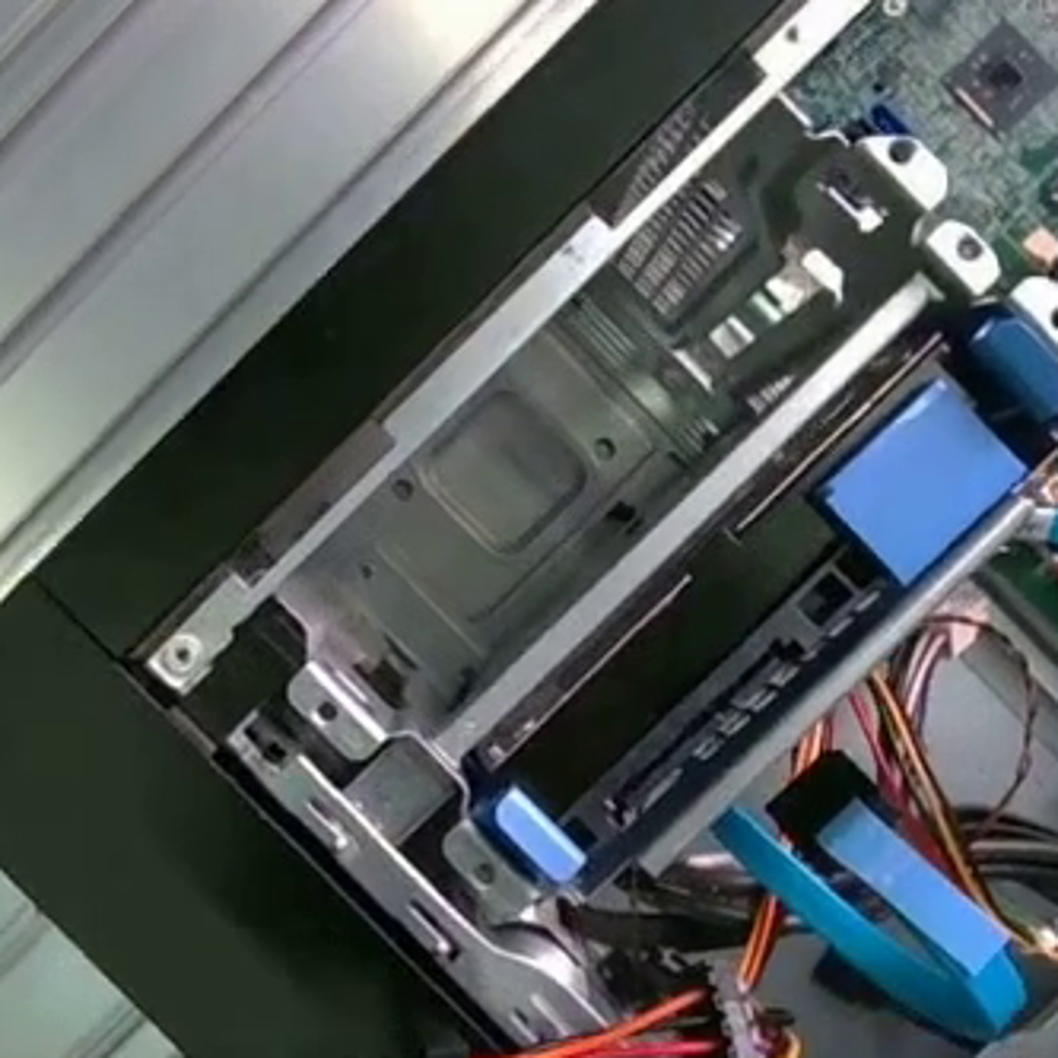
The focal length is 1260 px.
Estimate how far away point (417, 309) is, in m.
0.182
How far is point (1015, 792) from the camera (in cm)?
34.9
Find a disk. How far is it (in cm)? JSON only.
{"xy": [738, 713], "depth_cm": 20.6}
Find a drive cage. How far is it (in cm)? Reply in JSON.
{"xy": [484, 497], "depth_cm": 35.4}
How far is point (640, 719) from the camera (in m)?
0.204
